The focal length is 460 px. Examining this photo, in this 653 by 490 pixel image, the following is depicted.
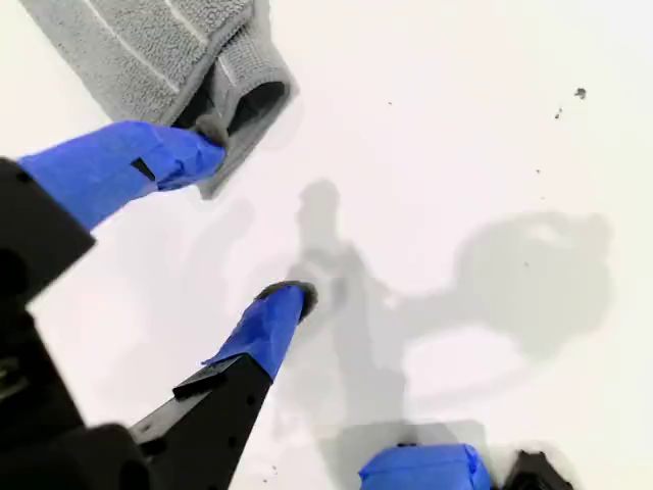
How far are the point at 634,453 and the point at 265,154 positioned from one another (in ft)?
0.610

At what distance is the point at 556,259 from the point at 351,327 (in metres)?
0.087

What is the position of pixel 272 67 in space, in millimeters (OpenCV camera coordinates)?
(-22, -69, 180)

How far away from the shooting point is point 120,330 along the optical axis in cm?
24.7

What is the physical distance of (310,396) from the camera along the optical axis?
0.218 m

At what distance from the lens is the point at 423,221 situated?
0.184 metres

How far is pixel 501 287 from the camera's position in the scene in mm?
178

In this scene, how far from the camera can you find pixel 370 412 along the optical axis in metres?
0.209

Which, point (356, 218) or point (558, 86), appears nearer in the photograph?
point (558, 86)

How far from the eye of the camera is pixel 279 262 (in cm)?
20.9

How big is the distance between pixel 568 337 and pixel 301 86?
14.5 cm

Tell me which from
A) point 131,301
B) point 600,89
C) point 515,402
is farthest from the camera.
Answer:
point 131,301

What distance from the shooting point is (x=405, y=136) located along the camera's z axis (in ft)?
0.598

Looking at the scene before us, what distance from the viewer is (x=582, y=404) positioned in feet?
0.576

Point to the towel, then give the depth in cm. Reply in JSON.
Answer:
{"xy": [153, 50], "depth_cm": 18.4}

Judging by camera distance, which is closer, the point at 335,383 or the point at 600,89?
the point at 600,89

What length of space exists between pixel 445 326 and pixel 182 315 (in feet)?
0.421

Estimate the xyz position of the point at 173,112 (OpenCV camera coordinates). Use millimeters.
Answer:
(-64, -54, 189)
